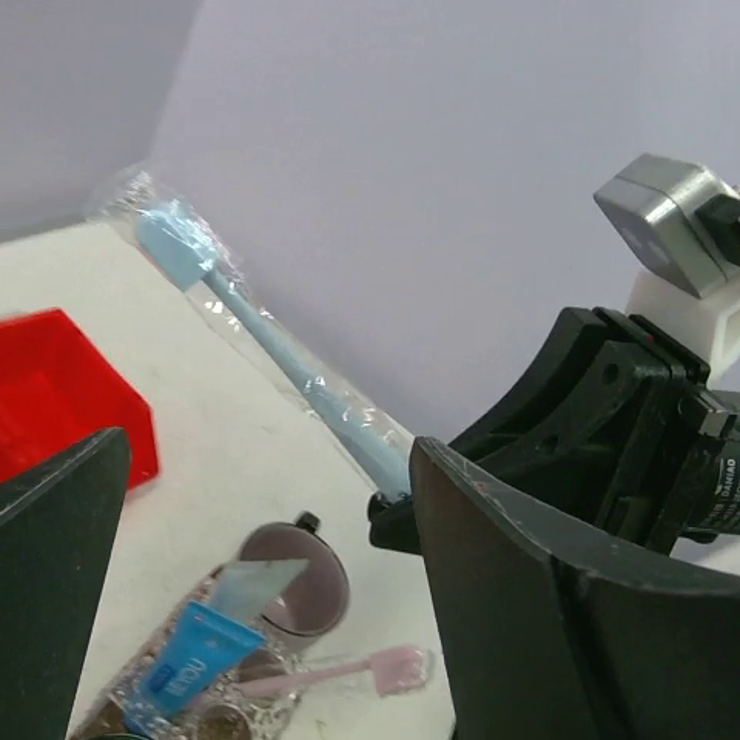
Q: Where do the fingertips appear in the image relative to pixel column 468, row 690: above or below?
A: In the image, the fingertips are above pixel column 468, row 690.
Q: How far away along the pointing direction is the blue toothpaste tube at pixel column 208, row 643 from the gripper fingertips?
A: 1.3 cm from the fingertips.
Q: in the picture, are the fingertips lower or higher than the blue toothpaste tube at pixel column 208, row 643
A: The fingertips are higher in the picture.
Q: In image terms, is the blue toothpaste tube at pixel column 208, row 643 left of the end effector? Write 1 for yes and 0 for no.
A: 1
